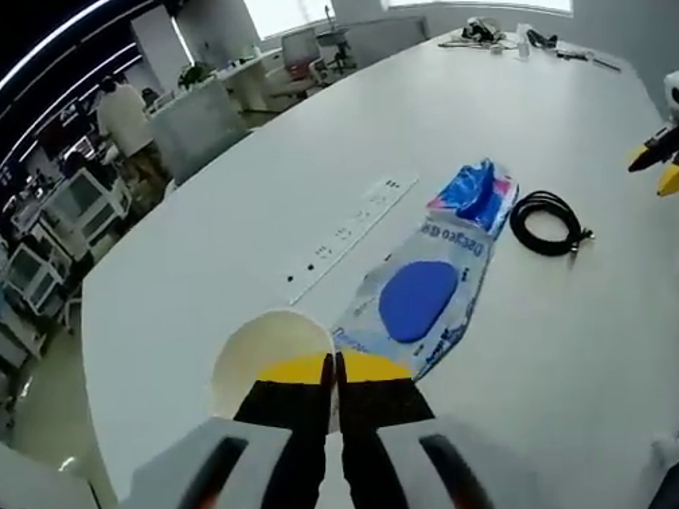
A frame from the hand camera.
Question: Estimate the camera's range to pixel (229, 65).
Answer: Roughly 109 inches from the viewpoint.

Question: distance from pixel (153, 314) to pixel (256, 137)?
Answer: Close to 23 inches.

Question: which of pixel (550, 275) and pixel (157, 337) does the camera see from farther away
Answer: It would be pixel (157, 337).

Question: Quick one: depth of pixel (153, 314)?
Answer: Roughly 17 inches from the viewpoint.

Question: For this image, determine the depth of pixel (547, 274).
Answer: Roughly 11 inches from the viewpoint.

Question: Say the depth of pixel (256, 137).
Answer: That's 31 inches.

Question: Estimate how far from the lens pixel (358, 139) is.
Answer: Somewhere near 23 inches.

